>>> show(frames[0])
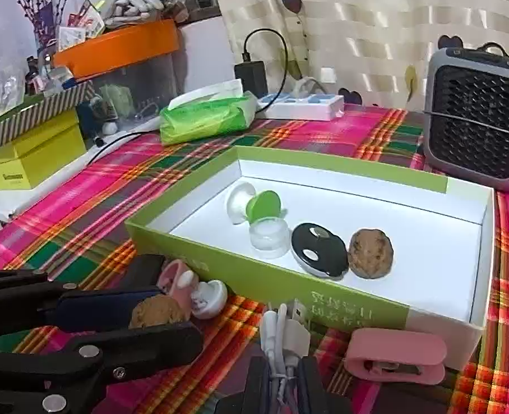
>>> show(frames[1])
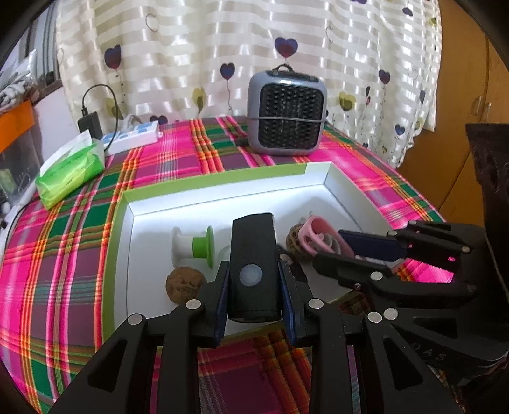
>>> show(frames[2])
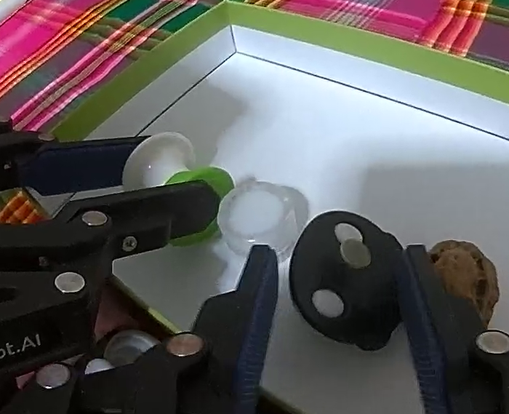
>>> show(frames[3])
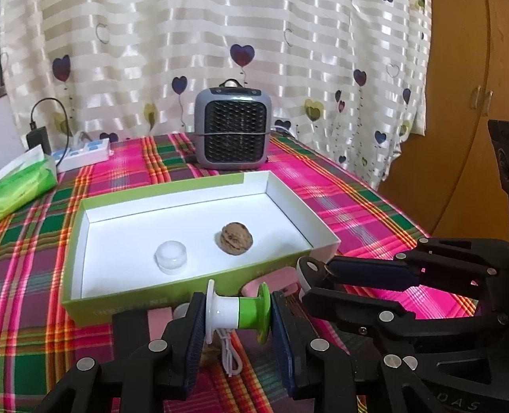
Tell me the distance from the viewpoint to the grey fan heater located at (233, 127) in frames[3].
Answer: 35.7 cm
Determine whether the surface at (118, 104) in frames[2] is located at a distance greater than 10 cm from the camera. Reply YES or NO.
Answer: YES
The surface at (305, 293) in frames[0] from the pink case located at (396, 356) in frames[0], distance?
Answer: 5.8 cm
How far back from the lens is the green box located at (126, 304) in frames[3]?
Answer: 14.5 cm
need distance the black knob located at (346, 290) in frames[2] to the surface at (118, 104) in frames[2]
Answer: 13.8 cm
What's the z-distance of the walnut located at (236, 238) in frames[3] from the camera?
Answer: 22.4 cm
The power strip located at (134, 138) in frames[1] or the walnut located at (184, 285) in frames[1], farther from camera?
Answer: the power strip
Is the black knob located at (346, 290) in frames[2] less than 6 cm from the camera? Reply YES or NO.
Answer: NO
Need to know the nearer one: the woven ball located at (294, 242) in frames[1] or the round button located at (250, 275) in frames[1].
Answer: the round button
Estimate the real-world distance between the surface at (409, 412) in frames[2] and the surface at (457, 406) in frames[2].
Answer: 6.2 cm
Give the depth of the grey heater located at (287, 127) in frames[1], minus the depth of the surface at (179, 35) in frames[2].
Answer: 4.7 cm
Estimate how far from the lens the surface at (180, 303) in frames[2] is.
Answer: 16.2 cm
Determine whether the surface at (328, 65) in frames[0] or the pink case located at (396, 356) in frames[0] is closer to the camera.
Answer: the pink case located at (396, 356) in frames[0]
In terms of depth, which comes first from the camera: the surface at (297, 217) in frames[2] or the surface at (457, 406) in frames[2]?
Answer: the surface at (457, 406) in frames[2]
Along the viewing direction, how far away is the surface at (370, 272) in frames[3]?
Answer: 12.9 cm
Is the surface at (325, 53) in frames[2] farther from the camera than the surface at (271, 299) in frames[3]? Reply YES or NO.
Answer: YES
